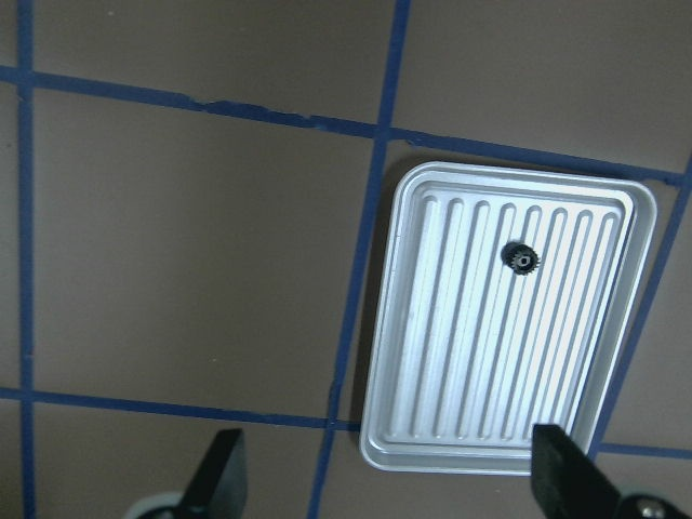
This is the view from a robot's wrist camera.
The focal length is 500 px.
Looking at the gear seen at (x=520, y=256), how wide is it? Reply in plain English. 2.7 centimetres
Estimate how far from the lens the gear seen at (x=520, y=256) is. Reply in plain English. Somewhere near 37.9 centimetres.
